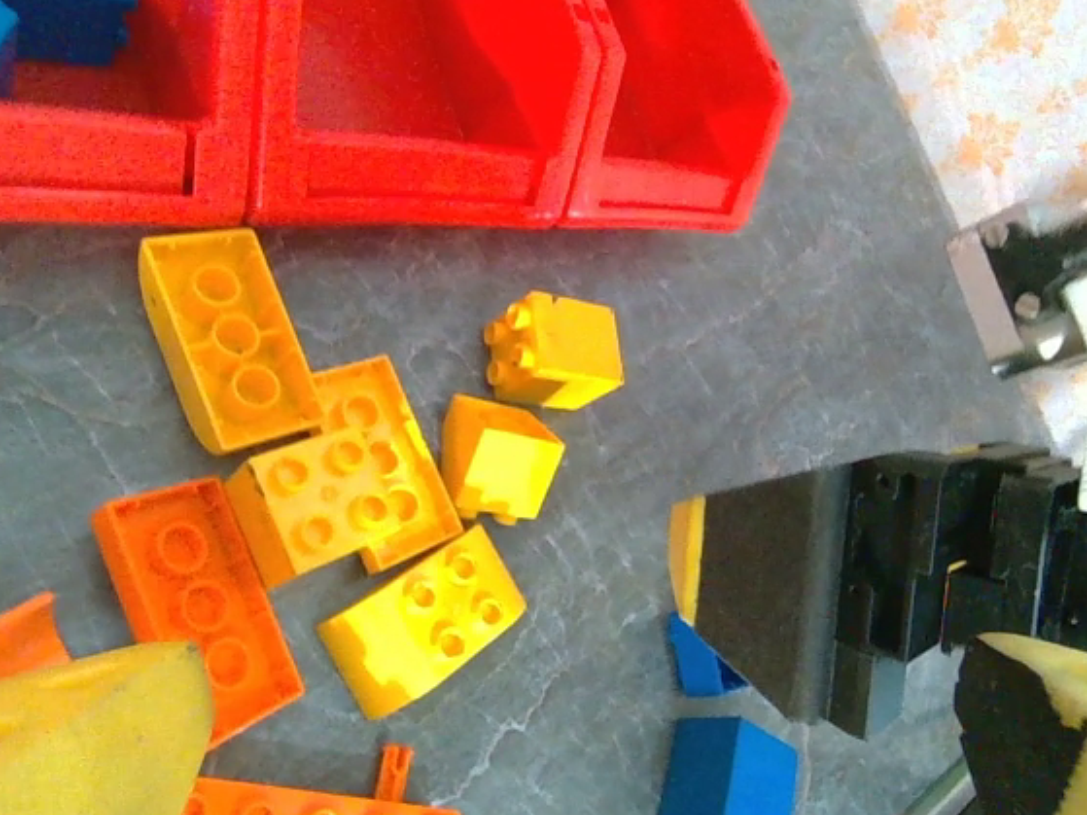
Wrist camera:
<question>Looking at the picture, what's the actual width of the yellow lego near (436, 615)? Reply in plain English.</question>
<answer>It measures about 0.032 m.</answer>
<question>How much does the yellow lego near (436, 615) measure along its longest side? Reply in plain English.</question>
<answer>Roughly 0.057 m.</answer>
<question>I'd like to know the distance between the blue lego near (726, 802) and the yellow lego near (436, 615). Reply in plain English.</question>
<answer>approx 0.117 m</answer>
